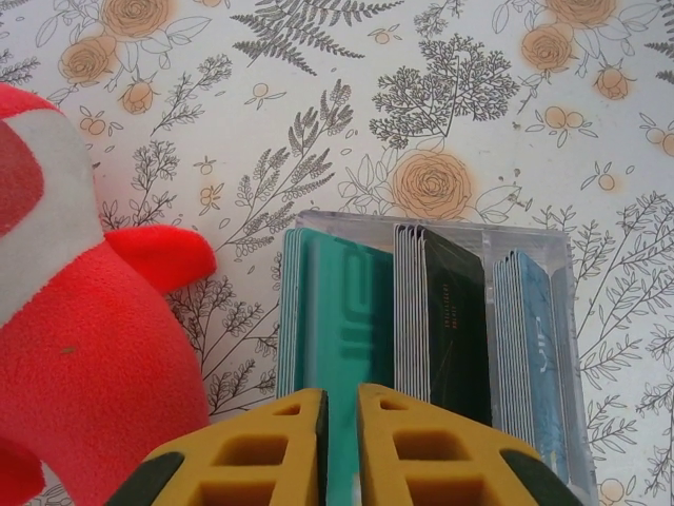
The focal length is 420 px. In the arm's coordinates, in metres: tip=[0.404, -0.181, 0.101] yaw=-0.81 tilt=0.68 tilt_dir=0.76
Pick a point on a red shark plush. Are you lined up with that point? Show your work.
Red shark plush: pixel (101, 376)
Going straight down, the gripper lands at: (341, 394)
Error right in the image ≈ -0.077 m
Error up in the image ≈ 0.005 m
Image right, in the arm's axes = (cos(yaw), sin(yaw)) = (cos(-0.81), sin(-0.81)) = (0.689, -0.724)
Image up, in the arm's axes = (-sin(yaw), cos(yaw)) = (0.724, 0.689)
Move = error right × image right + error up × image up = -0.077 × (0.689, -0.724) + 0.005 × (0.724, 0.689) = (-0.049, 0.059) m
Goal = tip + move = (0.404, -0.181) + (-0.049, 0.059) = (0.355, -0.122) m
Length of the move = √((-0.049)² + 0.059²) = 0.077 m
Lined up (within 0.02 m)? 0.077 ≥ 0.02, so no
